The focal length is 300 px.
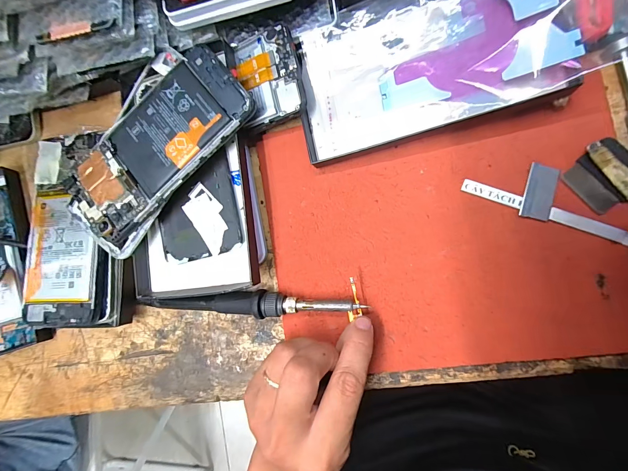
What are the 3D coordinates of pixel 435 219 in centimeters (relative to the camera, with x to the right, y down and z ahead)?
(9.0, -1.2, 22.5)

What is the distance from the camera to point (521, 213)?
211 millimetres

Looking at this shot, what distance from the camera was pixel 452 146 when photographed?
0.735ft

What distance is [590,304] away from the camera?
20.4cm

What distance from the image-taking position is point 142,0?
209 mm

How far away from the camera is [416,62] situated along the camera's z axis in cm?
21.2

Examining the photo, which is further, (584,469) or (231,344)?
(584,469)

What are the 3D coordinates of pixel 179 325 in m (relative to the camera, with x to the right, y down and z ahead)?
(-0.118, 0.079, 0.267)

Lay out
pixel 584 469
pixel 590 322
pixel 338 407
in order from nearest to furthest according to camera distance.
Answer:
1. pixel 338 407
2. pixel 590 322
3. pixel 584 469

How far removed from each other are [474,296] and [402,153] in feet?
0.386

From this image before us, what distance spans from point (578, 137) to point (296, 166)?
0.200 meters

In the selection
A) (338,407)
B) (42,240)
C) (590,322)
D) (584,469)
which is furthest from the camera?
(584,469)

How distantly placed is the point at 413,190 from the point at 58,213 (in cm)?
29.5

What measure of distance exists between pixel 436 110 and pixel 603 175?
11.6 centimetres

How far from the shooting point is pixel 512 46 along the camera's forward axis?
0.189 m

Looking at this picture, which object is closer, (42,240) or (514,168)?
(514,168)

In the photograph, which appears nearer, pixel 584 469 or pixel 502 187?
pixel 502 187

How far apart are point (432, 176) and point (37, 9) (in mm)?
293

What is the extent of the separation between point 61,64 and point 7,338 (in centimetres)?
24.5

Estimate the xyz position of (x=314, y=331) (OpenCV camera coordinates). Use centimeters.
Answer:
(0.0, 7.5, 23.8)

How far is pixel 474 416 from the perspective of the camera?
1.133ft

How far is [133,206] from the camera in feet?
0.749

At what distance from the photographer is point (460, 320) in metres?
0.219
